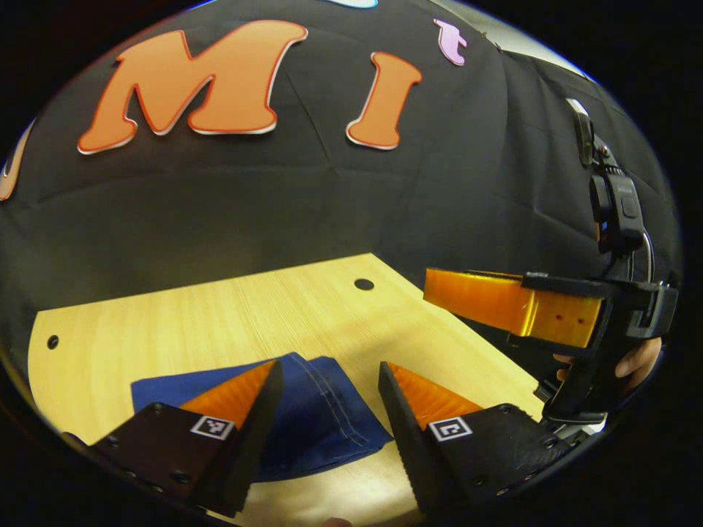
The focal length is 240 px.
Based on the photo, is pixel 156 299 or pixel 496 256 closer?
pixel 156 299

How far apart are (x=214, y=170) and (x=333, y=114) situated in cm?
23.5

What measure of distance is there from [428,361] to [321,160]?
0.446 metres

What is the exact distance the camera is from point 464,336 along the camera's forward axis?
45.5cm

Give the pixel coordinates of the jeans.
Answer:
(310, 417)

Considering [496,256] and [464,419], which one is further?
[496,256]

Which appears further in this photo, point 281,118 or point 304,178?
point 304,178

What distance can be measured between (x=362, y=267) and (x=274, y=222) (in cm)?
25.2

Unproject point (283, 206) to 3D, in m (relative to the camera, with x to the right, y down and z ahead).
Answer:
(-0.131, -0.126, 0.428)

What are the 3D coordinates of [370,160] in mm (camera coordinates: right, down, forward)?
(44, -244, 447)

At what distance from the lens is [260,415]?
91 mm

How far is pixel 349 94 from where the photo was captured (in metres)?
0.320

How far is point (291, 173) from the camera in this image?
38.7 cm

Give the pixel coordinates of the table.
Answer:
(215,321)

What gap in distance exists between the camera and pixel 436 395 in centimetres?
10.4

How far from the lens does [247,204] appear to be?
387 mm

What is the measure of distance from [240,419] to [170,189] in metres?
0.399

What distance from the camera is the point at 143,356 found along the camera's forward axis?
0.300m

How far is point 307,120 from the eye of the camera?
327 mm
